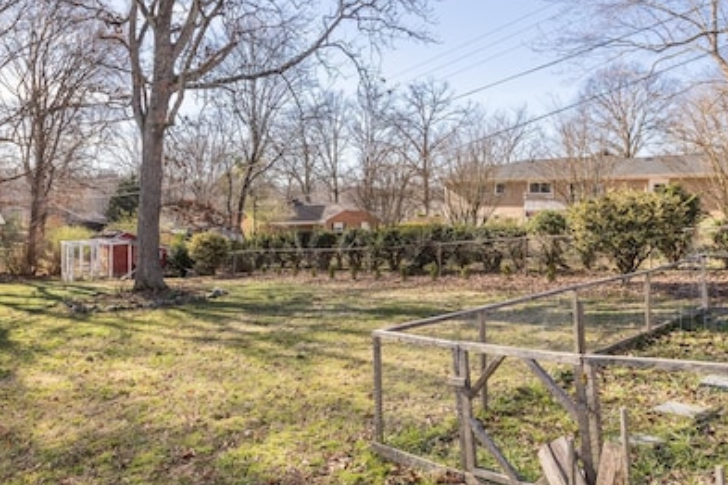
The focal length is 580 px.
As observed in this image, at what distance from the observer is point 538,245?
14538 mm

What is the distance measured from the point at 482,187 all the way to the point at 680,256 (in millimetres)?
18708

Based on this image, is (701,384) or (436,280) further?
(436,280)

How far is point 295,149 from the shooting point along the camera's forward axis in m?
36.9

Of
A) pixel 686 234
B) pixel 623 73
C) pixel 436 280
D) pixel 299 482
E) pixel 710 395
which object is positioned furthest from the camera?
pixel 623 73

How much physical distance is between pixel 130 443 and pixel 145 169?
9.45 m

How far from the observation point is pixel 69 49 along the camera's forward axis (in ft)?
68.5

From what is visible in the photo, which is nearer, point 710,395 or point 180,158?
point 710,395

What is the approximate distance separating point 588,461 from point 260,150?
103 ft

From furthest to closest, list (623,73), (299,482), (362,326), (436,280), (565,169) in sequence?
(565,169) → (623,73) → (436,280) → (362,326) → (299,482)

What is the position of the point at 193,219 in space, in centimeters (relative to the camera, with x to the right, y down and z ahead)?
(-727, -97, 2388)

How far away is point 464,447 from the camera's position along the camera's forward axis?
352 centimetres

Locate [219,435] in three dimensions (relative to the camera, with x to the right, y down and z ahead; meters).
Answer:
(-1.10, 1.46, 4.26)

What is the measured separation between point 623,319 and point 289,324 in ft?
15.6

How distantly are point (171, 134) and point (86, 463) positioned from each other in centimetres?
1423

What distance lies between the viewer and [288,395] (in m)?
5.29

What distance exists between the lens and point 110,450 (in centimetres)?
395

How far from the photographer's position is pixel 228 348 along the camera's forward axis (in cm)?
736

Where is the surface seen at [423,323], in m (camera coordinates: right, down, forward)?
(0.41, 0.58, 4.18)

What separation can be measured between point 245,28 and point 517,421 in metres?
11.5

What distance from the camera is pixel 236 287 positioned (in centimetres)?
1549

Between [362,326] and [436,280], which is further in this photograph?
[436,280]

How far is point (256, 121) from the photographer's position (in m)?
32.4
